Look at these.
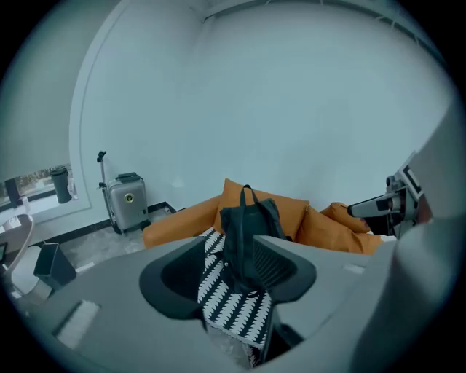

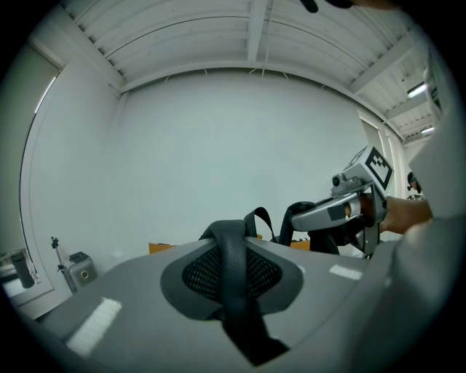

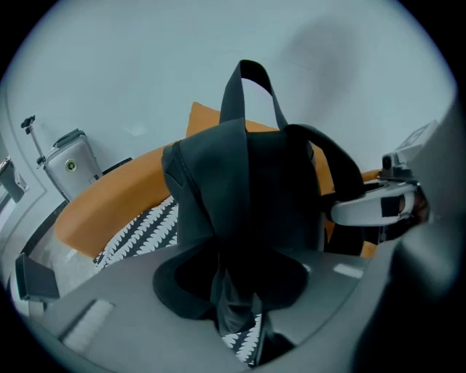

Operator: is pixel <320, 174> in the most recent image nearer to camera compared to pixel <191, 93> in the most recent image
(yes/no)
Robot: yes
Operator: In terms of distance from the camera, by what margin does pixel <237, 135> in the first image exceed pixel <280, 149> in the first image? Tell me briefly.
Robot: Around 130 mm, I think.
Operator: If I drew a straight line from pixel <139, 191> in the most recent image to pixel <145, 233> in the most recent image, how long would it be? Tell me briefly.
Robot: It's about 144 mm.
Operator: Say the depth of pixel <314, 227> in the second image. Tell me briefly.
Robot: Roughly 121 mm.
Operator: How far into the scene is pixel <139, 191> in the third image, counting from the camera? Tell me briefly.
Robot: Maybe 294 mm.
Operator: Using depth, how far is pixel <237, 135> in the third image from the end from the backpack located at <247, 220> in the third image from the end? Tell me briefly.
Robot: I get 666 mm.
